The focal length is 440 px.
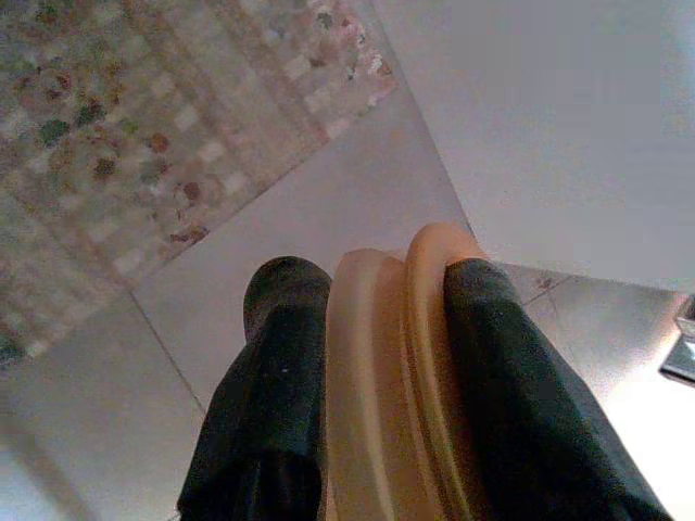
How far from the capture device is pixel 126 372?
0.634m

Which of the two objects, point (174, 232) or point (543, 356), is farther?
point (174, 232)

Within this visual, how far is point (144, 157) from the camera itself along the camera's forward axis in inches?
23.63

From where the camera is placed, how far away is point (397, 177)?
26.31 inches

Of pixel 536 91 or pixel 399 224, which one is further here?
pixel 399 224

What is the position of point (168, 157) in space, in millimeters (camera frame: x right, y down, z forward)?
(-256, -145, 605)

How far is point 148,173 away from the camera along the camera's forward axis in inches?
23.78

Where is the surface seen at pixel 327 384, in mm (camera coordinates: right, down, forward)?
(-4, 18, 66)

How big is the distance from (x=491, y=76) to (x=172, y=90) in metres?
0.412

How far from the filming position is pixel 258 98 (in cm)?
61.3

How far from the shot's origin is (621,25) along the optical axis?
12.73 inches

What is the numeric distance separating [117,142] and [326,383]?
0.639m

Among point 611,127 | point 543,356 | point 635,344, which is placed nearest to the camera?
point 543,356

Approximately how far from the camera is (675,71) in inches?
12.08

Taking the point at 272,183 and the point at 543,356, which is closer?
the point at 543,356

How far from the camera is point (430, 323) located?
0.244 ft

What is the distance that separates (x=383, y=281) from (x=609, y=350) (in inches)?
35.30

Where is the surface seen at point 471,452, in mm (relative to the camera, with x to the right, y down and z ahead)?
(16, 26, 62)

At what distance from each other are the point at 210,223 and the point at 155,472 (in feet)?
1.261

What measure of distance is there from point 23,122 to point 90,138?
0.260ft

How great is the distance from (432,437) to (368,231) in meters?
0.612

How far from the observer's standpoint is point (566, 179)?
46.1 centimetres

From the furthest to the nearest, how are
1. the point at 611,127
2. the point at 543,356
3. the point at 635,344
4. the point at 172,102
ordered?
the point at 635,344 > the point at 172,102 > the point at 611,127 > the point at 543,356
